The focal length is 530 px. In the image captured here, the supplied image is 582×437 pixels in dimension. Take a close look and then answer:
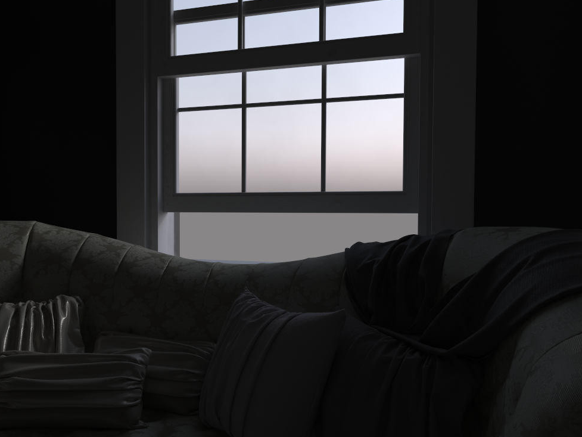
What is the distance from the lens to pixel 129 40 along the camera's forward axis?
9.34 feet

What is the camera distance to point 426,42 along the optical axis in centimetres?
238

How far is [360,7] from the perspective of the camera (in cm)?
251

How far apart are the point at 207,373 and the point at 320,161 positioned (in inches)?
48.6

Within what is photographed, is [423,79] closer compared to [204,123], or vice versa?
[423,79]

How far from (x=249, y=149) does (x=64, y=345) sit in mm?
1293

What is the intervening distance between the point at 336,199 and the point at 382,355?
1.15 metres

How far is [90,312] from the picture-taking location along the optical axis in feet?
7.29

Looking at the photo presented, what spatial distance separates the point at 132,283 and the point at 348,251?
0.92 metres

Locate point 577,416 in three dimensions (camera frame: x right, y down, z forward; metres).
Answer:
(0.44, 0.30, 0.80)

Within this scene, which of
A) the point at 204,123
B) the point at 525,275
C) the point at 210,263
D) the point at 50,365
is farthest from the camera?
the point at 204,123

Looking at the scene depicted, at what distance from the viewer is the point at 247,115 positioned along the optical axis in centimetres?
275

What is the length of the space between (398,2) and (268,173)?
1010 millimetres

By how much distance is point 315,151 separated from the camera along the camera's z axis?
2.63 m

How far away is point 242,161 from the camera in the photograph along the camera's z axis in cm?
275

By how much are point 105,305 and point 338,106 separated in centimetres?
142

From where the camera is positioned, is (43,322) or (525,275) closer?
(525,275)

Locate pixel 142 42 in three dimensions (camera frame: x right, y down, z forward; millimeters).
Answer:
(-785, -930, 2823)

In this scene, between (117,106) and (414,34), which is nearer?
(414,34)

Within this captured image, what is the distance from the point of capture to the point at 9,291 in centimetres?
224

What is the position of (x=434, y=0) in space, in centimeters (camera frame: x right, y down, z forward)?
(63, -96, 235)

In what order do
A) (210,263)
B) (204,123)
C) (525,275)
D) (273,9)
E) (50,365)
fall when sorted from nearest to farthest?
(525,275), (50,365), (210,263), (273,9), (204,123)

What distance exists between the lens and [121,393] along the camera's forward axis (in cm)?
175
